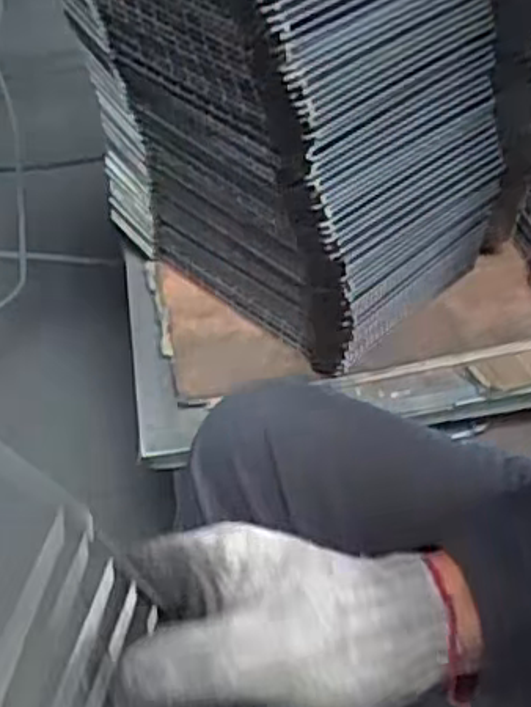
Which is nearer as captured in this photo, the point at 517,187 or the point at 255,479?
the point at 255,479

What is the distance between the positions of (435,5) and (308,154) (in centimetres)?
15.0

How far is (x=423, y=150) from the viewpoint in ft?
2.232

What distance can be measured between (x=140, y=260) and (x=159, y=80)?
0.207 meters

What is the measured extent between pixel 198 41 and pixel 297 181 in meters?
0.111

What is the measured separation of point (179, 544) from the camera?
38.4cm

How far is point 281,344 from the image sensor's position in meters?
0.772

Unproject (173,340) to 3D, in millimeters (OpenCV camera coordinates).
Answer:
(-77, -11, 782)

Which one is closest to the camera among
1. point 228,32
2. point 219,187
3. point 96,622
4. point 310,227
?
point 96,622

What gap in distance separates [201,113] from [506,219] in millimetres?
296

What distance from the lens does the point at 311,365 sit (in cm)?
75.0

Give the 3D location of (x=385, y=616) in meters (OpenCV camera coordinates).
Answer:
(0.048, 0.106, 0.373)

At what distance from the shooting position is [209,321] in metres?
0.793

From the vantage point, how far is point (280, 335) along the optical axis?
76.9 cm

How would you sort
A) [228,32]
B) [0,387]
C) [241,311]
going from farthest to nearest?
[0,387], [241,311], [228,32]

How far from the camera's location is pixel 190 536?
1.270ft

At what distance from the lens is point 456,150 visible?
27.74 inches

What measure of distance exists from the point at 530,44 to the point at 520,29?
18 millimetres

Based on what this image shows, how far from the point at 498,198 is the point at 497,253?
73 mm

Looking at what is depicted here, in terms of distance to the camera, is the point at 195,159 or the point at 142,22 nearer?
the point at 142,22

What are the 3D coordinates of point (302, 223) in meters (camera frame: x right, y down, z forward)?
(0.026, -0.091, 0.653)

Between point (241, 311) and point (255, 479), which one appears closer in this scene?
point (255, 479)

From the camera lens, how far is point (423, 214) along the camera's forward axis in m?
0.699
